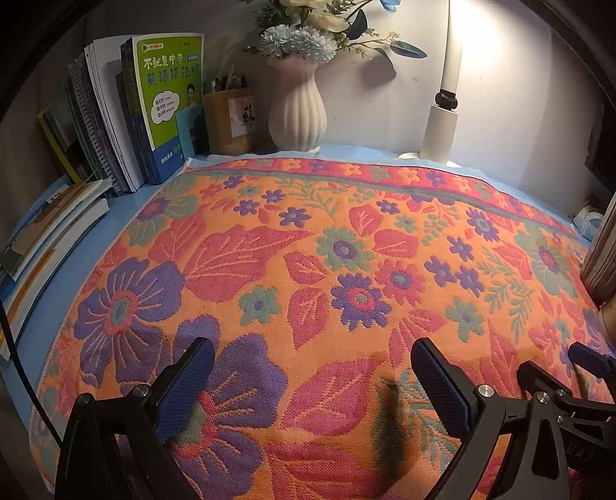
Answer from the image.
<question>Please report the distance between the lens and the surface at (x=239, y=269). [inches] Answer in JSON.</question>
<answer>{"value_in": 6.7}</answer>
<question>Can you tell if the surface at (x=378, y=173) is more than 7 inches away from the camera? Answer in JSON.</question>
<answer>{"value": true}</answer>
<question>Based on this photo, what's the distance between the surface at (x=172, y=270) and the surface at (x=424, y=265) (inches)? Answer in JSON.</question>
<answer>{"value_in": 8.0}</answer>
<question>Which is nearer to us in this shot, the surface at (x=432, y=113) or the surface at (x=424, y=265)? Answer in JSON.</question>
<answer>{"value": "surface at (x=424, y=265)"}</answer>
